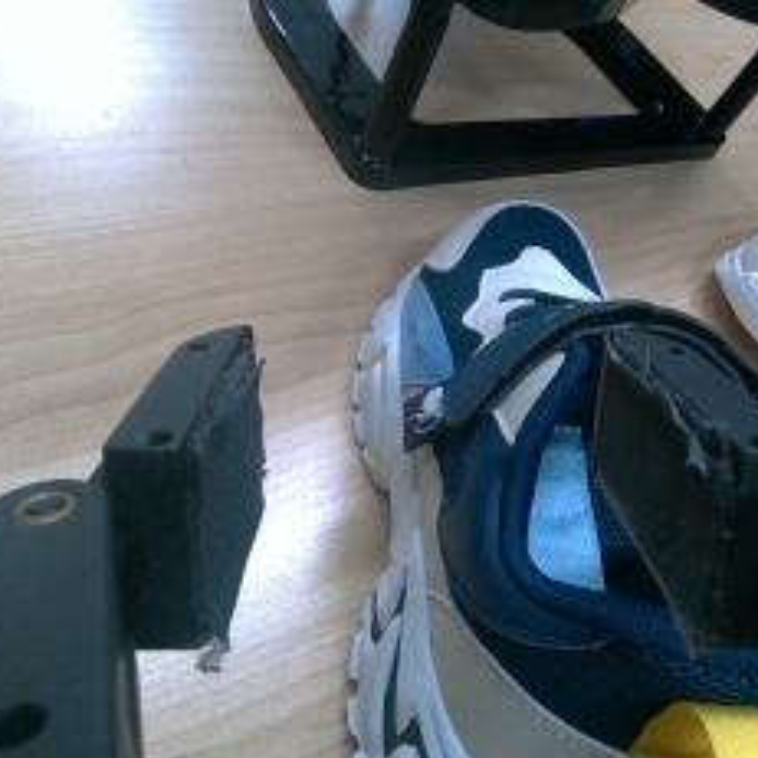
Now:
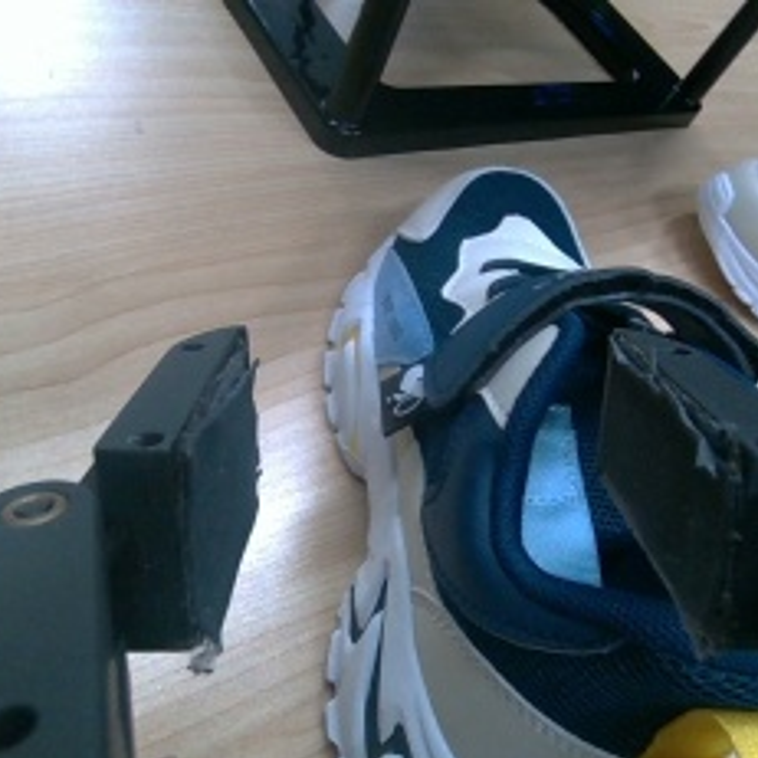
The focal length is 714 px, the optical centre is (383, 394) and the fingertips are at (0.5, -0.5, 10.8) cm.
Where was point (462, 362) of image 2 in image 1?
[477, 385]
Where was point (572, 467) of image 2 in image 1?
[581, 484]
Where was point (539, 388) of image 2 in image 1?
[545, 409]
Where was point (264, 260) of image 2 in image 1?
[299, 287]
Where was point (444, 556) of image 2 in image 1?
[456, 562]
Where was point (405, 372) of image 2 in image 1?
[426, 393]
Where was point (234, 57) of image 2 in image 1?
[275, 95]
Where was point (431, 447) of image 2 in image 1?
[448, 463]
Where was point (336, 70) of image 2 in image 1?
[370, 107]
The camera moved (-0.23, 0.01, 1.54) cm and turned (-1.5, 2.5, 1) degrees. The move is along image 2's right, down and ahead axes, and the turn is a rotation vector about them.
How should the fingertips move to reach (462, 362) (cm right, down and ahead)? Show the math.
Same point in image 1: (477, 385)
Lens distortion: small
With the camera's turn undone = (477, 385) rotated by (1.5, -2.5, -1) degrees = (445, 365)
Disparity in x = 445 - 462 = -17 px
Pixels from centre = 445 - 383 = 62 px
Depth = (focal length * move right - pixels from centre * move ahead) / disparity = (714 * (-0.23) - 62 * 1.54) / (-17) = (-164.22 - 95.48) / (-17) = -259.7 / (-17) = 15.3 cm
Right of the camera = (x - centre x) * depth / focal length = (462 - 383) * 15.3 / 714 = 1.7 cm
Down from the camera = (y - centre y) * depth / focal length = (362 - 394) * 15.3 / 714 = -0.7 cm
From the fingertips = (right, down, depth) - fingertips = (1.7, -0.7, 15.3) - (0.5, -0.5, 10.8) = (1.2, -0.2, 4.5) cm
Is that point where the fingertips would close? no
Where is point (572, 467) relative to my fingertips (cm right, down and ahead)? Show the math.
Same point in image 1: (581, 484)
Lens distortion: small
With the camera's turn undone = (581, 484) rotated by (1.5, -2.5, -1) degrees = (549, 461)
Disparity in x = 549 - 572 = -23 px
Pixels from centre = 549 - 383 = 166 px
Depth = (focal length * move right - pixels from centre * move ahead) / disparity = (714 * (-0.23) - 166 * 1.54) / (-23) = (-164.22 - 255.64) / (-23) = -419.86 / (-23) = 18.3 cm
Right of the camera = (x - centre x) * depth / focal length = (572 - 383) * 18.3 / 714 = 4.8 cm
Down from the camera = (y - centre y) * depth / focal length = (467 - 394) * 18.3 / 714 = 1.9 cm
From the fingertips = (right, down, depth) - fingertips = (4.8, 1.9, 18.3) - (0.5, -0.5, 10.8) = (4.3, 2.4, 7.5) cm
Is that point where the fingertips would close? no
